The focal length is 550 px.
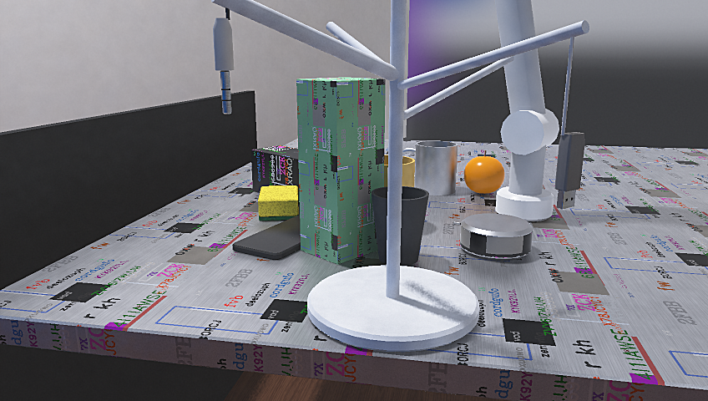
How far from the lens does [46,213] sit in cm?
80.6

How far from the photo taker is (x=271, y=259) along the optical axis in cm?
64.3

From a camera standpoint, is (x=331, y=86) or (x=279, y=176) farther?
(x=279, y=176)

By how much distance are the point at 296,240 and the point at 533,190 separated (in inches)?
13.87

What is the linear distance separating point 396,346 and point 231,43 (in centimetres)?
26.1

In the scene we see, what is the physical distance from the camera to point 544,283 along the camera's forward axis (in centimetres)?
57.7

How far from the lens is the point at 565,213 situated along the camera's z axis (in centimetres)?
83.2

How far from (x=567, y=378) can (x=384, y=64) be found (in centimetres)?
28.1

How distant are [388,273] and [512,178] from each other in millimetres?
375

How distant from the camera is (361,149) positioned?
62.0 cm

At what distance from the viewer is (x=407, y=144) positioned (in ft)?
4.79

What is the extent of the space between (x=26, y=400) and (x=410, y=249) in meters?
0.60

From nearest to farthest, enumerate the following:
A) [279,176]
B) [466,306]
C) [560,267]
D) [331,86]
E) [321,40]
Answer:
1. [321,40]
2. [466,306]
3. [331,86]
4. [560,267]
5. [279,176]

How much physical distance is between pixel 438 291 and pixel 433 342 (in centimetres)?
8.6

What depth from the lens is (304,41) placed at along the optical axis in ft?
1.34

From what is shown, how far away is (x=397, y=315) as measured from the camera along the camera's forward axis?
1.562 ft

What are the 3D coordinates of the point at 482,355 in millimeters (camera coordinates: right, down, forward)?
(102, 124, 439)

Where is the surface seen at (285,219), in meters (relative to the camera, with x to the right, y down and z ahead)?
(-0.099, 0.027, 0.794)

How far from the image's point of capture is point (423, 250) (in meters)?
0.68

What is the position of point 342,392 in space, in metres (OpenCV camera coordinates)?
(-0.031, 0.530, 1.522)

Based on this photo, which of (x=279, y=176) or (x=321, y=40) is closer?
(x=321, y=40)

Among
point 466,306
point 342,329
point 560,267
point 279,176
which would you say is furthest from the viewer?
point 279,176

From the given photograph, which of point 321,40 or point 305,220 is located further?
point 305,220
